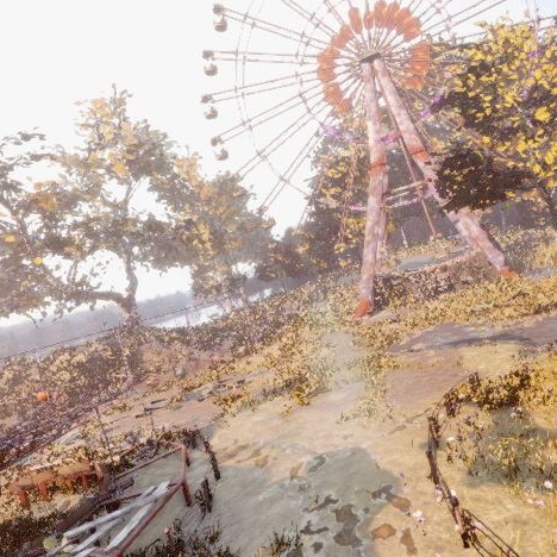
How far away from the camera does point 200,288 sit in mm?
74574

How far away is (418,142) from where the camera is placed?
38.0 m

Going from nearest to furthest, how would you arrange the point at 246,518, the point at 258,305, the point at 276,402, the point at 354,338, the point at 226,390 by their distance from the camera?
the point at 246,518 → the point at 276,402 → the point at 226,390 → the point at 354,338 → the point at 258,305

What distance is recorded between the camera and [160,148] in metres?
55.8

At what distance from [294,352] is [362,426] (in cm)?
1617

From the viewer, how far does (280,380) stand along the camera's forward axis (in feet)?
80.1

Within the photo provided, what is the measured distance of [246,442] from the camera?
16.5m

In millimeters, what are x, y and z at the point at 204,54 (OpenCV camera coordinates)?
(-9374, -28847, 49065)

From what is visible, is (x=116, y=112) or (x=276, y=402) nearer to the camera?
(x=276, y=402)

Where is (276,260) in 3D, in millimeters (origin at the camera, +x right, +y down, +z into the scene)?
(-93, -3755, 75937)

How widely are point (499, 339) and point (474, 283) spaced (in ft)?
62.6

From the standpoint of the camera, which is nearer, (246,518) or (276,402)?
(246,518)

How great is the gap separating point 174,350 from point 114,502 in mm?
30417

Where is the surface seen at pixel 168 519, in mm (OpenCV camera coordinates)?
(-3452, 7672, 12683)

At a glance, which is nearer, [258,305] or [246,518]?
[246,518]

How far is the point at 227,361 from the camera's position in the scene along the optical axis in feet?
119

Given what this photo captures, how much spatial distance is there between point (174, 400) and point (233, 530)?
17.4 metres

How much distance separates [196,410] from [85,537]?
10.9m

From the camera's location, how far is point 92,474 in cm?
1628

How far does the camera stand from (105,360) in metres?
40.1

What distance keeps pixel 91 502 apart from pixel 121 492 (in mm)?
1629

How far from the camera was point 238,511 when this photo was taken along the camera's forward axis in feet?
37.9

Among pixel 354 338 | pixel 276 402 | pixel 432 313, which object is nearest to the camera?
pixel 276 402
